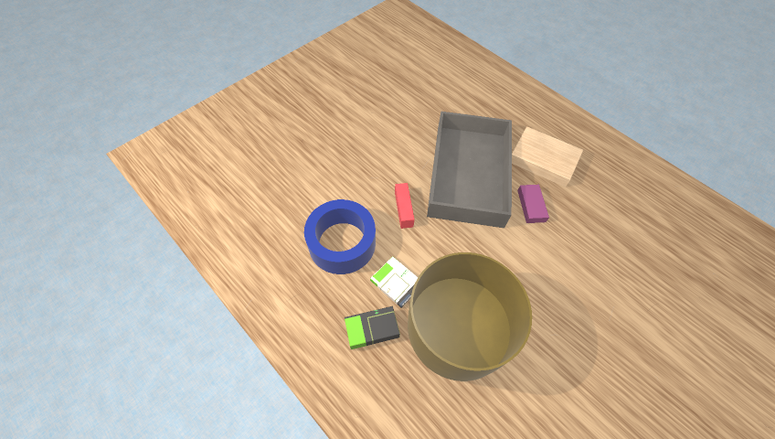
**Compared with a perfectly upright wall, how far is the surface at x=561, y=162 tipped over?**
90°.

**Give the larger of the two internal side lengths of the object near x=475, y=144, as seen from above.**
7.8 inches.

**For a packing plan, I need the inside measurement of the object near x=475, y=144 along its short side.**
4.8 inches.

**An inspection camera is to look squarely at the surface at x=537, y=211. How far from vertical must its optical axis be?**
0°.

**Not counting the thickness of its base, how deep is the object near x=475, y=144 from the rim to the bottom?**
1.5 inches.

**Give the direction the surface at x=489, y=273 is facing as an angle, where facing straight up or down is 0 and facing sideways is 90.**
89°.

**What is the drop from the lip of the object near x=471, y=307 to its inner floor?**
3.4 inches.

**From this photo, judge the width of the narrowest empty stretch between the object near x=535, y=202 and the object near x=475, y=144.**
0.9 inches.

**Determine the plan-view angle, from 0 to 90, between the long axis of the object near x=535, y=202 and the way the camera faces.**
6°.

